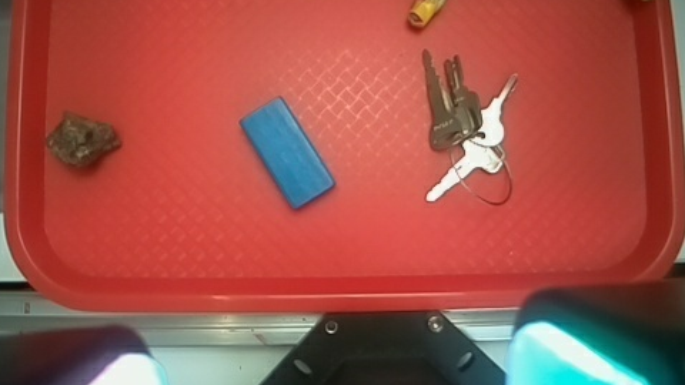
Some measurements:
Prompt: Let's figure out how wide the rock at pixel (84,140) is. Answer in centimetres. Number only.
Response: 3.5

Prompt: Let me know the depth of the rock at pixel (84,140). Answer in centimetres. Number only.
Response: 26.1

